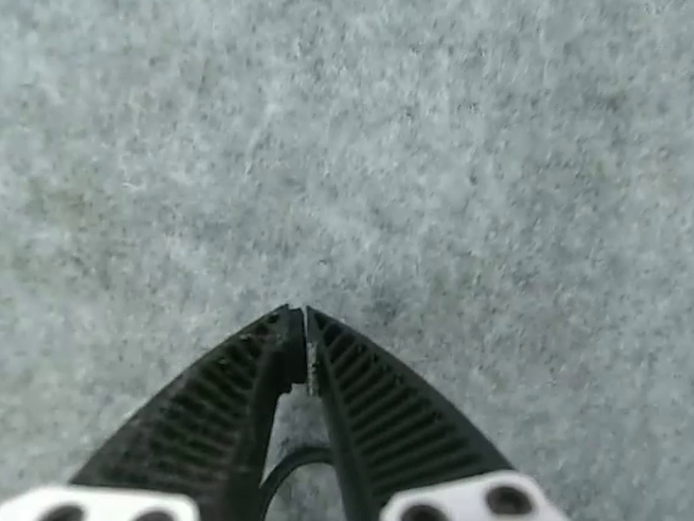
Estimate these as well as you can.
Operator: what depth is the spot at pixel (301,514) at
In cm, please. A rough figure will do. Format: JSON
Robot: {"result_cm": 14}
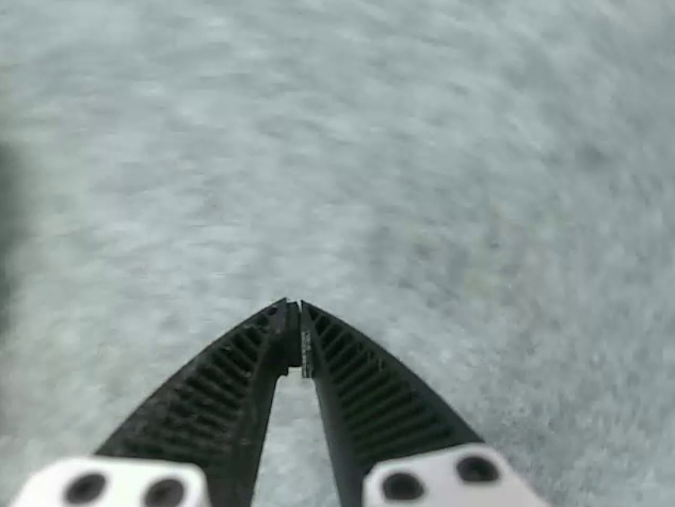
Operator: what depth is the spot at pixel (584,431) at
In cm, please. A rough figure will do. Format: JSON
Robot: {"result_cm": 17}
